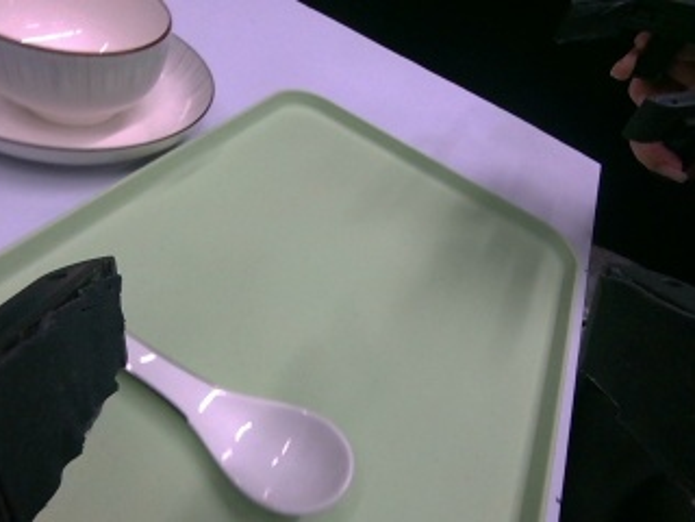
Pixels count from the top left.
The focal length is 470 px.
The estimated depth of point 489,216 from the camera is 37.7 centimeters.
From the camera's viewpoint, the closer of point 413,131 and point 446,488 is point 446,488.
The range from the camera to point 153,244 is 24.3 centimeters.
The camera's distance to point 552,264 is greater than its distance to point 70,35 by 8.2 centimeters.
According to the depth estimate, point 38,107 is 24.0 centimeters from the camera.
